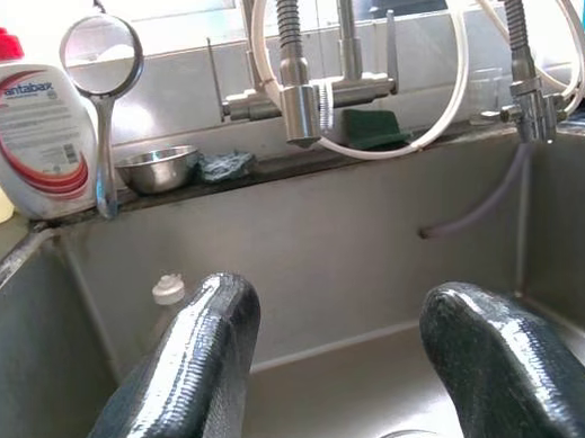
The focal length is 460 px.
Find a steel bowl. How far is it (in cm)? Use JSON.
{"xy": [159, 171], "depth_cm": 45.0}
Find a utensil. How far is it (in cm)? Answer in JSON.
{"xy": [102, 51], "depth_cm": 44.5}
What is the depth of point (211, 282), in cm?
9.3
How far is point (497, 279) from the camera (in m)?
0.616
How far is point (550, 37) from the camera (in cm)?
54.3
